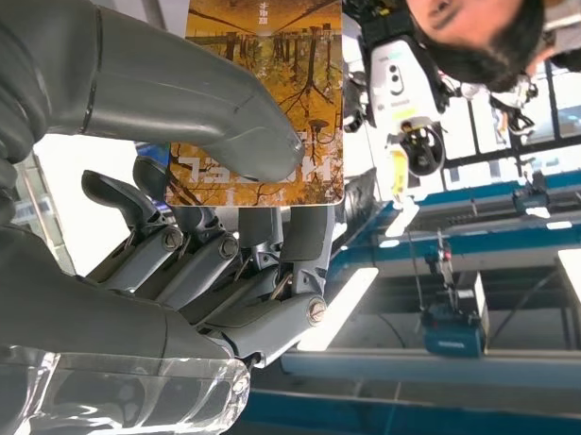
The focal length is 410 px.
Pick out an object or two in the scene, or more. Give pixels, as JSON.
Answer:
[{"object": "orange-and-gold card", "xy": [267, 79]}]

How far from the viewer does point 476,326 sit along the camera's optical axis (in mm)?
1773

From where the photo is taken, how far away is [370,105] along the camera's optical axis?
1885 mm

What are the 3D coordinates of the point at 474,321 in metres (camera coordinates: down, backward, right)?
(0.465, -1.801, 0.823)

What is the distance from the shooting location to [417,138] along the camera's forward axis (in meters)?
1.90

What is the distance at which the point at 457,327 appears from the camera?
1.81 m

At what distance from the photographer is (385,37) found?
176.2 cm

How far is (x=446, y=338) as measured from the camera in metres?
1.82

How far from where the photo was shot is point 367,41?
5.887ft

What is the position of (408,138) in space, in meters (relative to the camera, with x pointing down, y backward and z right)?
(-0.373, -1.913, 0.556)

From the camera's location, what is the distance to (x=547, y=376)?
1747 millimetres
